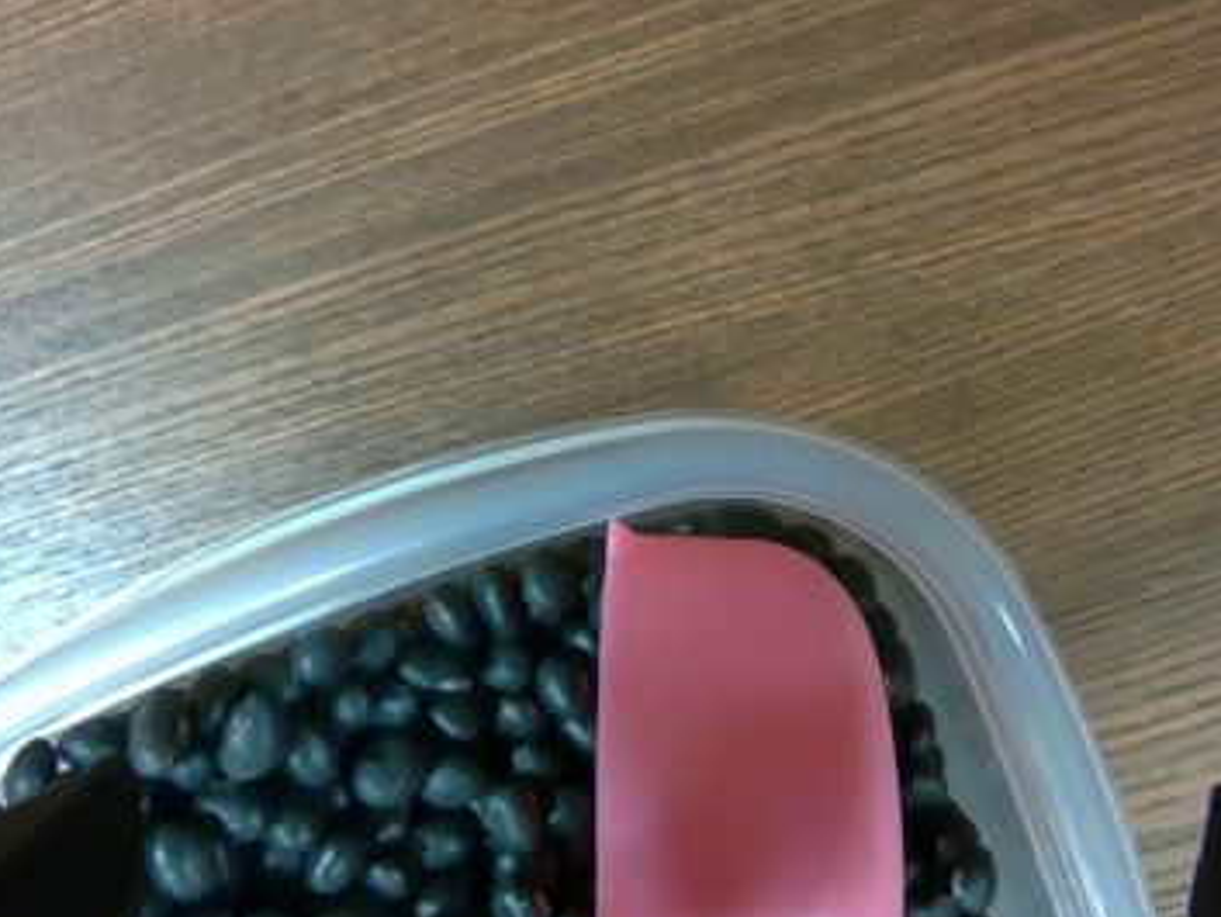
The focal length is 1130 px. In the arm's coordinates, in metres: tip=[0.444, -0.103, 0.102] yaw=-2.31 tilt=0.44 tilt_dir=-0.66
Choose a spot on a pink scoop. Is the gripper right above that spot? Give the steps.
Pink scoop: pixel (748, 769)
Going straight down, the gripper lands at: (699, 719)
Gap right in the image ≈ 0.006 m
Gap up in the image ≈ -0.005 m
Image right, in the arm's axes = (cos(yaw), sin(yaw)) = (cos(-2.31), sin(-2.31)) = (-0.674, -0.739)
Image up, in the arm's axes = (-sin(yaw), cos(yaw)) = (0.739, -0.674)
Move = gap right × image right + gap up × image up = 0.006 × (-0.674, -0.739) + (-0.005) × (0.739, -0.674) = (-0.008, -0.001) m
Target = tip + move = (0.444, -0.103) + (-0.008, -0.001) = (0.436, -0.104) m
Distance to move = √((-0.008)² + (-0.001)²) = 0.008 m
Lined up (within 0.02 m)? 0.008 < 0.02, so yes
